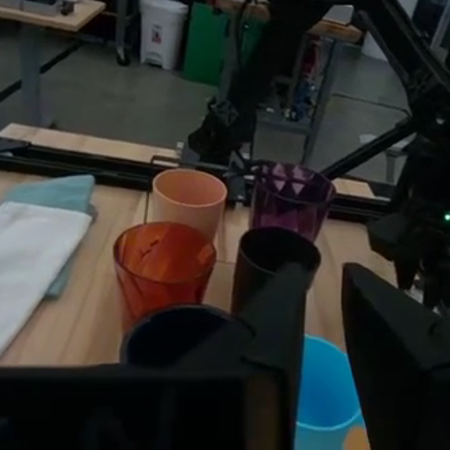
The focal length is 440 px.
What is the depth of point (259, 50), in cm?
63.2
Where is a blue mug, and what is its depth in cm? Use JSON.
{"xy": [331, 411], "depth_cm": 36.1}
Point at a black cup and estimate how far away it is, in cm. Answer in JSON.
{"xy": [274, 247], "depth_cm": 43.0}
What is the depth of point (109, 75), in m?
3.71
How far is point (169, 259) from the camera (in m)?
0.44
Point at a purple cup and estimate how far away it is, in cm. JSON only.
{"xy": [297, 208], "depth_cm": 44.6}
